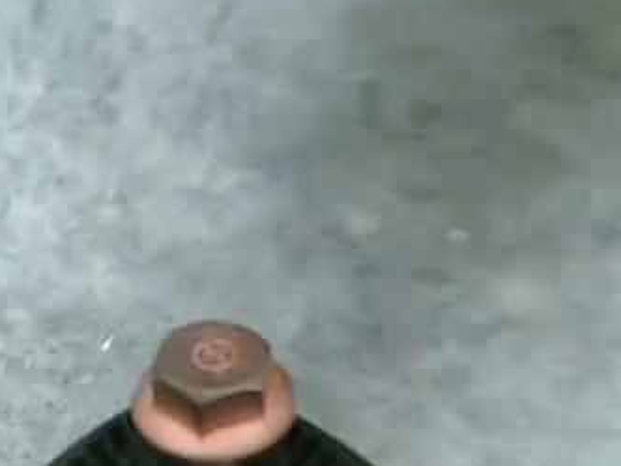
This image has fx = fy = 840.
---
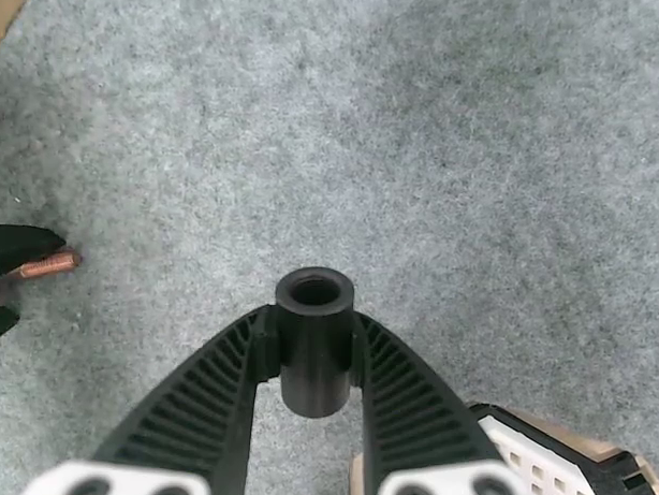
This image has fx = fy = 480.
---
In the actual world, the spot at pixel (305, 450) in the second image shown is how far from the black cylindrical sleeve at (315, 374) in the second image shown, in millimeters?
It's about 152 millimeters.

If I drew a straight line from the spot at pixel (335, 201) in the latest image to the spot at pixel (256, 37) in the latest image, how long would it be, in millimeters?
Roughly 87 millimeters.

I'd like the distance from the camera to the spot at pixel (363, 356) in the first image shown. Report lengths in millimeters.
196 millimeters, roughly.

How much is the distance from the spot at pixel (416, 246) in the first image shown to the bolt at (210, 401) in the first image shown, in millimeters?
approx 94 millimeters

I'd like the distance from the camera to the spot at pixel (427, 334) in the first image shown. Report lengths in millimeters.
Roughly 197 millimeters.

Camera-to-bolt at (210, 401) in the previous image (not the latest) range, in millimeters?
About 106 millimeters from the camera.

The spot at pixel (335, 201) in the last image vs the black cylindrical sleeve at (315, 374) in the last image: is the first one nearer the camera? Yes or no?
No.

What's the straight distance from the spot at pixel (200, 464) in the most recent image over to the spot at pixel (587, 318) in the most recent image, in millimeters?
It's about 199 millimeters.

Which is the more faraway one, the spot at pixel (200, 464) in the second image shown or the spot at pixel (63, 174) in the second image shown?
Probably the spot at pixel (63, 174) in the second image shown.

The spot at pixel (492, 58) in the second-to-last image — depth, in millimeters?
Estimated at 183 millimeters.

